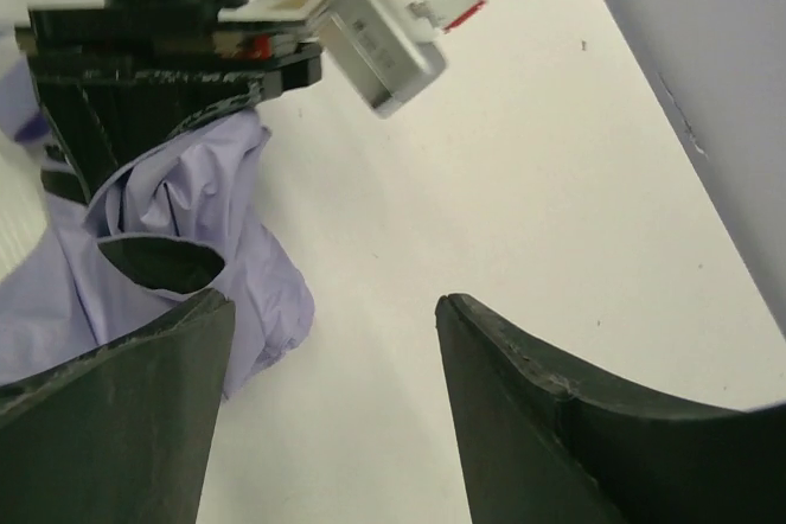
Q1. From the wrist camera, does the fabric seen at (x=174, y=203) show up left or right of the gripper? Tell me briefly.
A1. Left for the fabric seen at (x=174, y=203).

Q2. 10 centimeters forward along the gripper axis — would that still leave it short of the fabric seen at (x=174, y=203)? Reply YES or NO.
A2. NO

